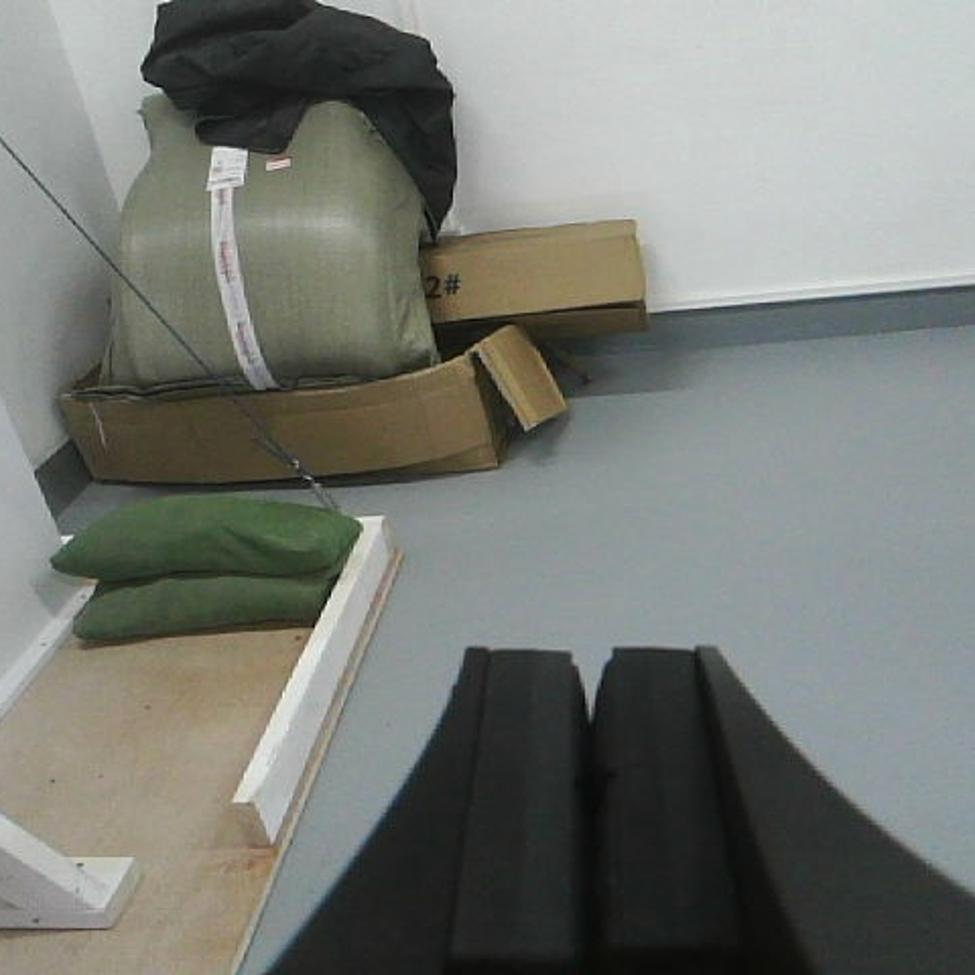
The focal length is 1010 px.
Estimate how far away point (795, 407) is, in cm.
216.8
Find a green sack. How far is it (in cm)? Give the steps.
Pixel: (181, 533)
Edges: (71, 540), (359, 532)
Apparent span = sqrt((359 - 71)^2 + (540 - 532)^2) = 288 px
Actual span ≈ 45.6 cm
Depth = focal length * actual span / apparent span = 1010 * 45.6 / 288 = 159.9 cm
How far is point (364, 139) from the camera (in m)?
2.02
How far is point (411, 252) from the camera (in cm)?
203.3
